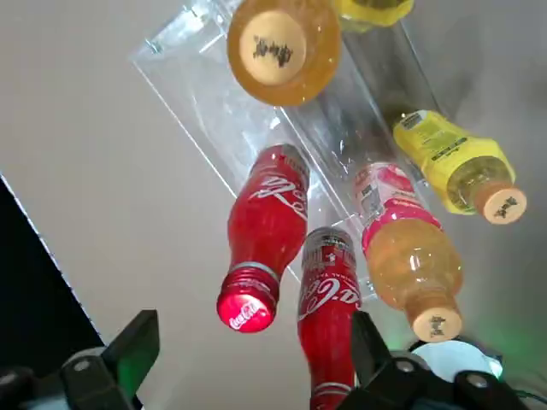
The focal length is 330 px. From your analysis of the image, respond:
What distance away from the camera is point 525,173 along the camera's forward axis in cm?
44.3

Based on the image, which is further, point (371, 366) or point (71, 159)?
point (71, 159)

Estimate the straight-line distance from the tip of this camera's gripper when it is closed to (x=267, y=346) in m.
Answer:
0.537

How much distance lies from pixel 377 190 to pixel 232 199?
0.828 feet

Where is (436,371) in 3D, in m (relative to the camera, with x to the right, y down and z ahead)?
(0.268, 0.269, 0.547)

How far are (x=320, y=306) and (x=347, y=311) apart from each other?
0.020 metres

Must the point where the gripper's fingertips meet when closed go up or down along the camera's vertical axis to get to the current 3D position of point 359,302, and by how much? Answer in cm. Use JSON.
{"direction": "down", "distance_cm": 2.1}

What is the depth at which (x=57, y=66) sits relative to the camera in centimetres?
44.6

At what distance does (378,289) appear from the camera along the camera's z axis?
0.248m

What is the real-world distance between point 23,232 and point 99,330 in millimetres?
250

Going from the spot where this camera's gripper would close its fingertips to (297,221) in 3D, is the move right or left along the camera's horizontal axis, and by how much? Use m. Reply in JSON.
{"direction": "right", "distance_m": 0.022}

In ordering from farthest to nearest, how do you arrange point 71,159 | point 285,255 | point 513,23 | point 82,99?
point 71,159, point 82,99, point 513,23, point 285,255

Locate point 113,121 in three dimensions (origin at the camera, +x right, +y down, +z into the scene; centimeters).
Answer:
(-23.2, -12.7, 47.4)

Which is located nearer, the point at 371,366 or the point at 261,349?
the point at 371,366

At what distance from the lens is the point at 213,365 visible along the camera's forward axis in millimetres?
693

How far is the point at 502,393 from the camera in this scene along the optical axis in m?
0.085

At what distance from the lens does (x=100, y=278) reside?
61.6cm

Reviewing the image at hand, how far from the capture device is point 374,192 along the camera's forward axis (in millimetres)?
320

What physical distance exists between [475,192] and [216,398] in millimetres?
719

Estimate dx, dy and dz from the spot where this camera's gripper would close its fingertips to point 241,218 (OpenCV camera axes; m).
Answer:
(-0.012, -0.046, 0.041)

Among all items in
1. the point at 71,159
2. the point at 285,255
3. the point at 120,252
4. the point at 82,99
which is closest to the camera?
the point at 285,255

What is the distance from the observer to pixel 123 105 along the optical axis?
46.1 centimetres

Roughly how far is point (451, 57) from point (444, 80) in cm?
2.6

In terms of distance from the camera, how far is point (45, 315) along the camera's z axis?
619 millimetres

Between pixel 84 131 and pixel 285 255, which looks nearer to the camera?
pixel 285 255

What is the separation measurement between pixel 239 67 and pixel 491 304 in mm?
577

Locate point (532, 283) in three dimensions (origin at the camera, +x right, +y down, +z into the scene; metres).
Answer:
(0.406, 0.116, 0.517)
